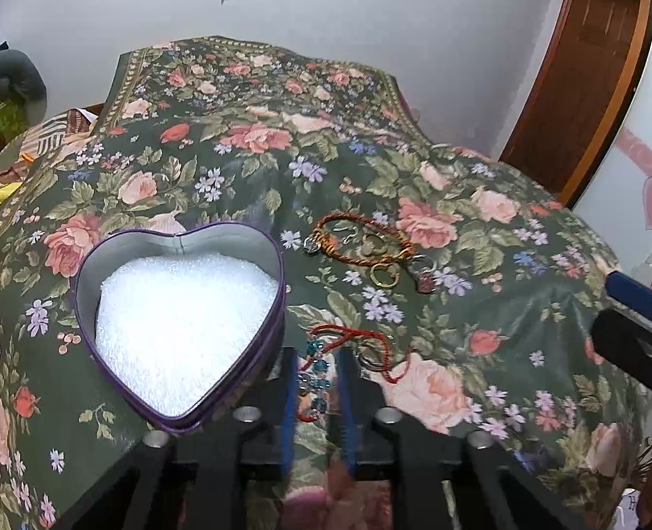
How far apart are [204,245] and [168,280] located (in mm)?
27

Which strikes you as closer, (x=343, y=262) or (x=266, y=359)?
(x=266, y=359)

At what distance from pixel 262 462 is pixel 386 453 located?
0.031 meters

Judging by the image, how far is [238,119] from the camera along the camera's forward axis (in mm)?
257

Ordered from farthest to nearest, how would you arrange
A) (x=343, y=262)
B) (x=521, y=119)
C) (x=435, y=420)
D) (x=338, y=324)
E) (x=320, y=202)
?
(x=521, y=119)
(x=320, y=202)
(x=343, y=262)
(x=338, y=324)
(x=435, y=420)

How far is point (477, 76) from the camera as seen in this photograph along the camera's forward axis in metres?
1.491

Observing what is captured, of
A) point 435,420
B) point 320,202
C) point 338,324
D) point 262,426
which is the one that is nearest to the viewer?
point 262,426

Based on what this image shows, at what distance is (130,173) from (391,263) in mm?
215

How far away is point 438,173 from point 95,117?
96.9 centimetres

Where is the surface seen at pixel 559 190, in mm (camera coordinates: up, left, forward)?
(493, -1477, 1436)

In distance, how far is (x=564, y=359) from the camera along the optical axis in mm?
140

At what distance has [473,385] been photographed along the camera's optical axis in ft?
0.477

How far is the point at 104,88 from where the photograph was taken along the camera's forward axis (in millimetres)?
989

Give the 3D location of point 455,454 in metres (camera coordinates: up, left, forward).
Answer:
(-0.047, -0.033, 0.059)

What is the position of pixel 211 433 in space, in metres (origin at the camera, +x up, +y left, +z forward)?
(-0.044, 0.031, 0.067)

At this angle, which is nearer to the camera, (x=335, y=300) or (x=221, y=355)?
(x=221, y=355)

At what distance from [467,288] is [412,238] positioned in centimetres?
6.1

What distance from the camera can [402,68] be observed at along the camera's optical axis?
140.6cm

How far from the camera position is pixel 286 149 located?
22.9cm

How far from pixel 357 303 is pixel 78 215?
20.7 cm

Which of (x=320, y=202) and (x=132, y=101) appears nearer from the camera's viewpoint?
(x=320, y=202)

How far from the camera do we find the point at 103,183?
0.190 metres

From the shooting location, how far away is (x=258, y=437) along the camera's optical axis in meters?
0.069
